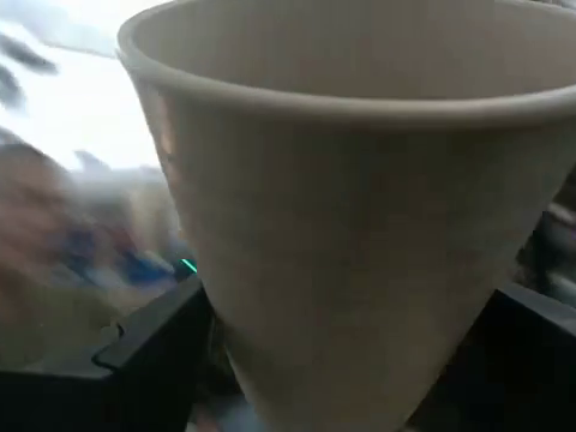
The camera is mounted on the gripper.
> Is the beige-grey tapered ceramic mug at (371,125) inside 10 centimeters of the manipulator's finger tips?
yes
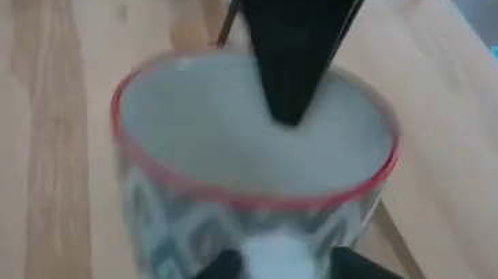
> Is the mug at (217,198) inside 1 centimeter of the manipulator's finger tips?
no
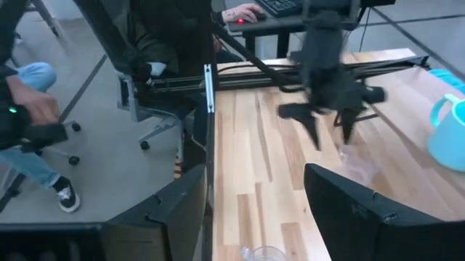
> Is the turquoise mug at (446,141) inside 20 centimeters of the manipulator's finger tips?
no
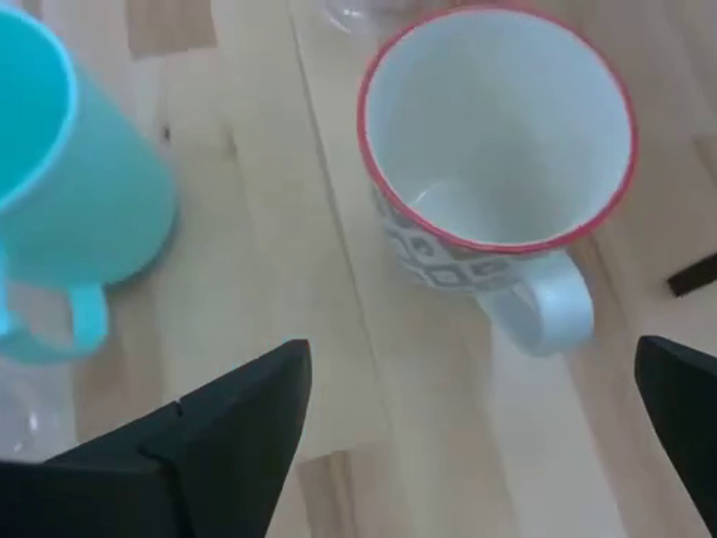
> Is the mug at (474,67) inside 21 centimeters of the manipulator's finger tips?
yes
